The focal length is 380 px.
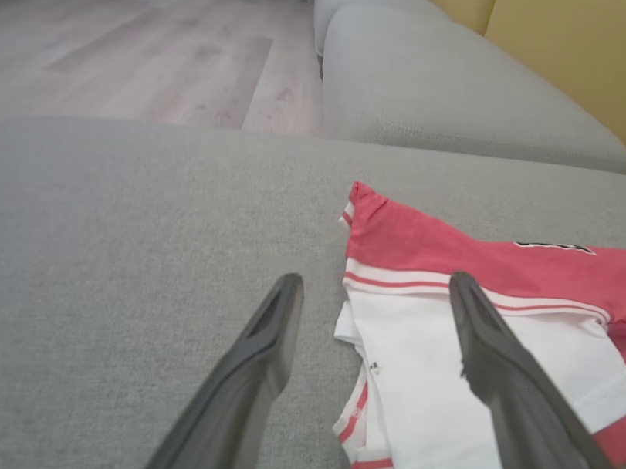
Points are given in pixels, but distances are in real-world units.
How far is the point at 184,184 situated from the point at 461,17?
1.771 meters

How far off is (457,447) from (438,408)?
0.060 ft

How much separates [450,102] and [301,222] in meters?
0.477

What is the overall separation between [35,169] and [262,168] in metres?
0.172

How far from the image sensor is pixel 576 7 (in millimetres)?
903

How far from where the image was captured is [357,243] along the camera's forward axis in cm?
22.5

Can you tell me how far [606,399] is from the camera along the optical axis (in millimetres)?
154

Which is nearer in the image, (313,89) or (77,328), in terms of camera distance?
(77,328)

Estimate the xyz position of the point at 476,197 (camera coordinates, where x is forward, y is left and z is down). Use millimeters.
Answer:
(338, -153, -35)

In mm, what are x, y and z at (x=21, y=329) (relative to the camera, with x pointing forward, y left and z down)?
(207, 146, 48)

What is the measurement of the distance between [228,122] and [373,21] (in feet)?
1.785

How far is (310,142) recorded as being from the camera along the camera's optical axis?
1.369 feet

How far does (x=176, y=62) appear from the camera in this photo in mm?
1680

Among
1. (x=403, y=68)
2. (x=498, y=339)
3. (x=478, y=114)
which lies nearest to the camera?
(x=498, y=339)

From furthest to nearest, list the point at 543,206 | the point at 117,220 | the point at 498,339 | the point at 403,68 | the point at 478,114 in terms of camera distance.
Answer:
the point at 403,68
the point at 478,114
the point at 543,206
the point at 117,220
the point at 498,339

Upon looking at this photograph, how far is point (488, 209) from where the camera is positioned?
0.321m

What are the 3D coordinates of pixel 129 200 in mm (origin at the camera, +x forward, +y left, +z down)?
(296, 131, -24)

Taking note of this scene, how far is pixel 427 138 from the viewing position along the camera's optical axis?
22.92 inches

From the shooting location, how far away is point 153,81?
1.487m

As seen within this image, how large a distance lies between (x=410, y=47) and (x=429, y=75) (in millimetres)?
196

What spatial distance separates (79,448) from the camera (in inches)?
6.56

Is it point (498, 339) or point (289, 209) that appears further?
point (289, 209)
